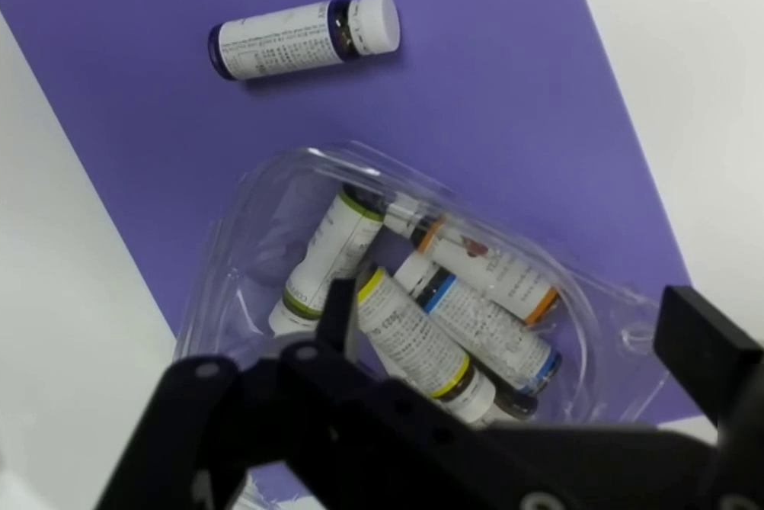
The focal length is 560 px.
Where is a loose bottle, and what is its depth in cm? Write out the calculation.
Position in the image: (304, 36)
Edge pixels: (209, 55), (399, 20)
Size in the image = √((399 - 209)² + (55 - 20)²) = 193 px
Actual size ≈ 8.2 cm
Distance from the camera = focal length × actual size / size in the image = 560 × 8.2 / 193 = 23.8 cm
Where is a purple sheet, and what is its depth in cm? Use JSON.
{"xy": [487, 75], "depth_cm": 22.9}
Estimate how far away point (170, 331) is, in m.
0.322
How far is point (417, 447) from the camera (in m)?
0.082
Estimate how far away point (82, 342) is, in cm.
34.6
